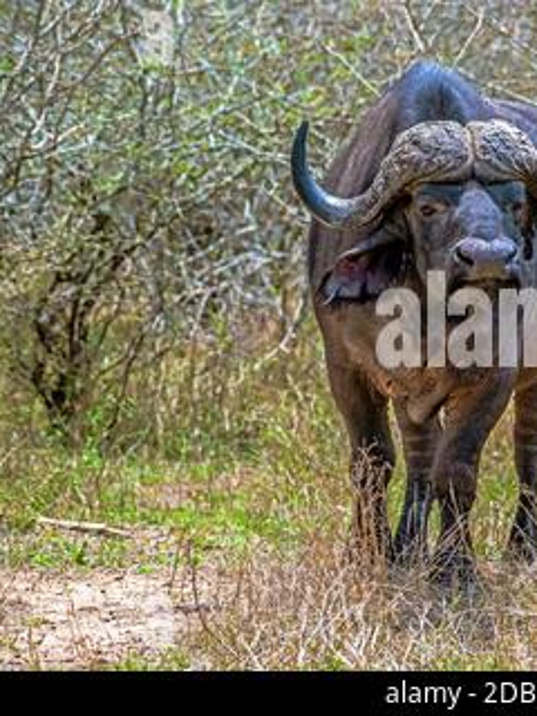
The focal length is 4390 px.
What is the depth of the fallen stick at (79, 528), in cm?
1575.4
